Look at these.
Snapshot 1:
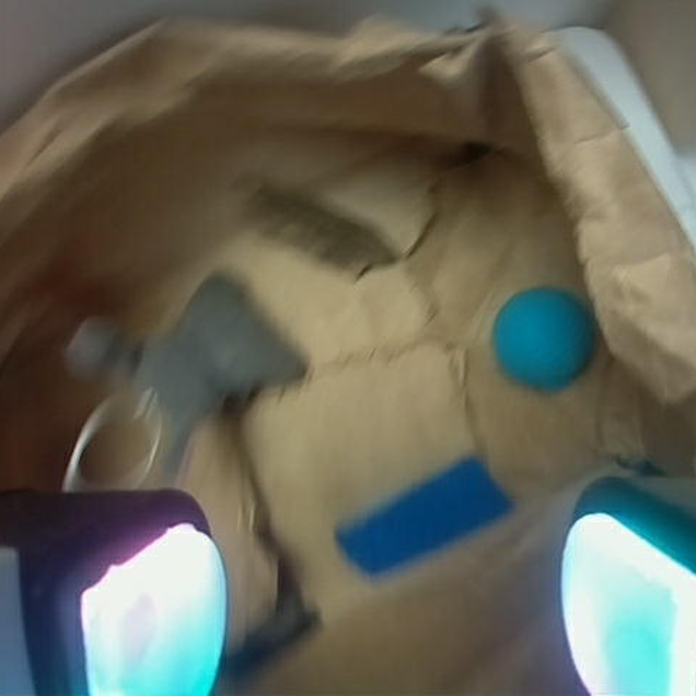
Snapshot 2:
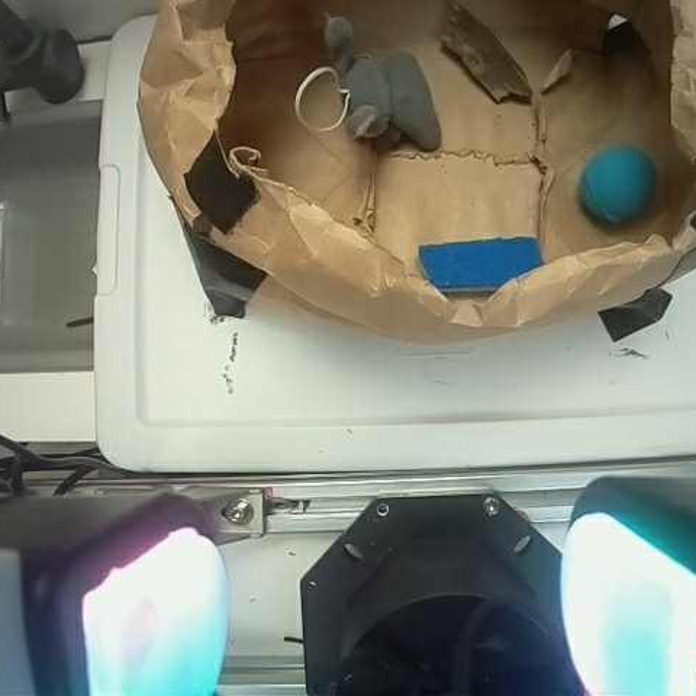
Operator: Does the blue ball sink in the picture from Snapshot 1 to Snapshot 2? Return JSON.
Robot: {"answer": "no"}
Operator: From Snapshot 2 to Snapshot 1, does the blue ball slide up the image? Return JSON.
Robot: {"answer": "no"}
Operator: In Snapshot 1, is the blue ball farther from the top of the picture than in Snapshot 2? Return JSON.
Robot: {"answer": "yes"}
